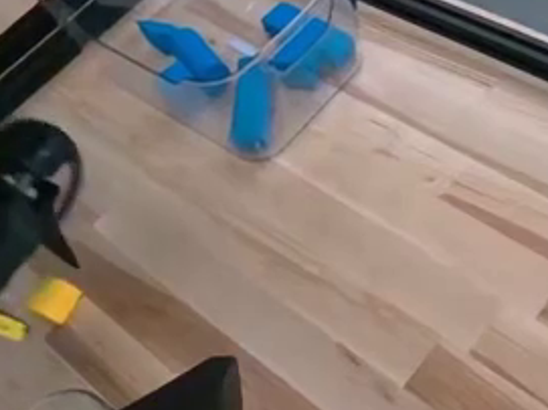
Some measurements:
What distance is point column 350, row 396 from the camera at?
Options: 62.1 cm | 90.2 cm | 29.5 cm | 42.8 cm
42.8 cm

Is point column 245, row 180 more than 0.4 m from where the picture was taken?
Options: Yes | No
Yes

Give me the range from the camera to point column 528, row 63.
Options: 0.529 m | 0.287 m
0.529 m

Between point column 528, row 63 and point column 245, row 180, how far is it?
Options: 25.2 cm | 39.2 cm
25.2 cm

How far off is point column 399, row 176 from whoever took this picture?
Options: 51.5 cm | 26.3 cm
51.5 cm

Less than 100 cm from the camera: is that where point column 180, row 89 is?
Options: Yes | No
Yes

